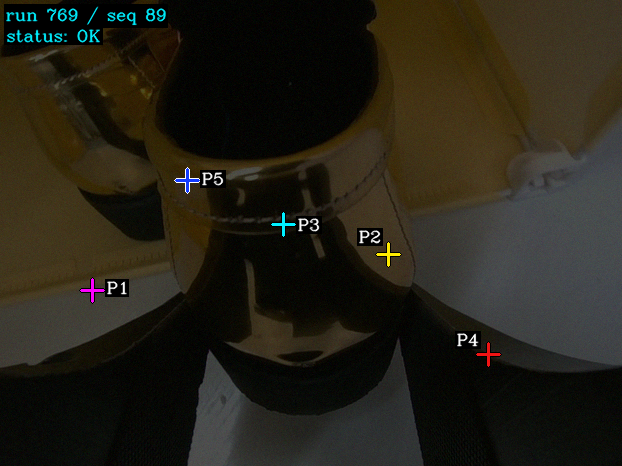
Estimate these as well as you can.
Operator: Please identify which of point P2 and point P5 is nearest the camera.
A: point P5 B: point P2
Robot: A
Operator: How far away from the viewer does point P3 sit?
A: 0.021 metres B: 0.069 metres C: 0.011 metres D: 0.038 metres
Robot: B
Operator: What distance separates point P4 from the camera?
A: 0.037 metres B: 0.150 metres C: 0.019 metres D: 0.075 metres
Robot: D
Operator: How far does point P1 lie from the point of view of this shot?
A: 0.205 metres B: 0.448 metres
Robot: A
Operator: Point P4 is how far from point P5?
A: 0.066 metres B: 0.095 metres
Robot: A
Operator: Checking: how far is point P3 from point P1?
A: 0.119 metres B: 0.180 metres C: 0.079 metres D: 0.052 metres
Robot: B
